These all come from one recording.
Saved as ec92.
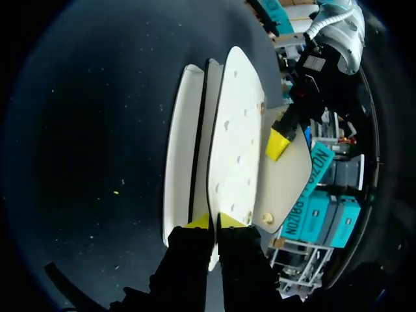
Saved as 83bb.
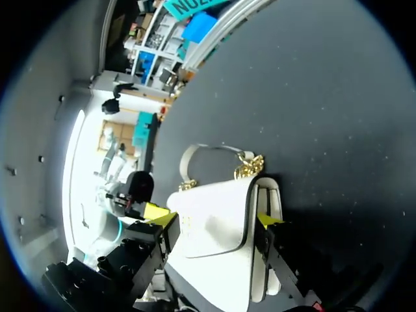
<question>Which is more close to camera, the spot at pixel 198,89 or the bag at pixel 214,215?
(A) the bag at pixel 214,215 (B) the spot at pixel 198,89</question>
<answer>A</answer>
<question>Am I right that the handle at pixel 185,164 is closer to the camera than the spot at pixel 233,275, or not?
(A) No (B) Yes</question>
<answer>A</answer>
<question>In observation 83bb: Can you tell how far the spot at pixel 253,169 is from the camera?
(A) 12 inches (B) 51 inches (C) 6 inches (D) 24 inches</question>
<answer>C</answer>
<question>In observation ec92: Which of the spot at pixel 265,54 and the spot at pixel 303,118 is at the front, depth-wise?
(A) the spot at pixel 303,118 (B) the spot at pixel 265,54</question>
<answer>A</answer>
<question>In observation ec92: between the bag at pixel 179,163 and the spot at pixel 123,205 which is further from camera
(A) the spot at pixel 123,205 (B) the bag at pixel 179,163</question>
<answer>B</answer>
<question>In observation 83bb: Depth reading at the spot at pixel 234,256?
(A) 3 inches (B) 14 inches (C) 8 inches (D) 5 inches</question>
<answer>A</answer>
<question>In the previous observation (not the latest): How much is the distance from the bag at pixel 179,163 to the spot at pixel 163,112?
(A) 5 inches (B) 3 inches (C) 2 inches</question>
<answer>C</answer>
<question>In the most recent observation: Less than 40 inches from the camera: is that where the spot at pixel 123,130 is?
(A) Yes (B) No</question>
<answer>B</answer>
